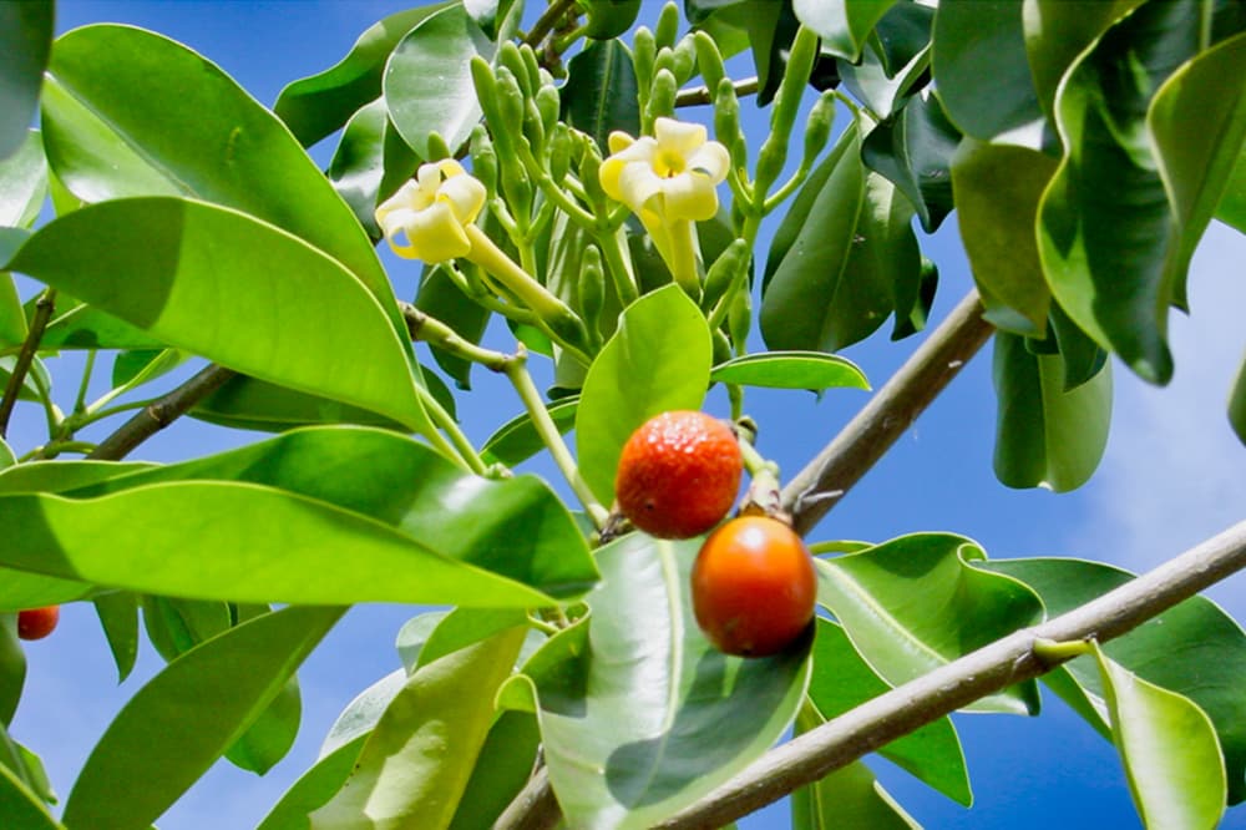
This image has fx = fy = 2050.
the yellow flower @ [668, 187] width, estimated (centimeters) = 2.2
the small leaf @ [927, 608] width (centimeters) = 2.9
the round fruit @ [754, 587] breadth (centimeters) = 2.1
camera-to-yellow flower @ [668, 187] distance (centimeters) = 38.1
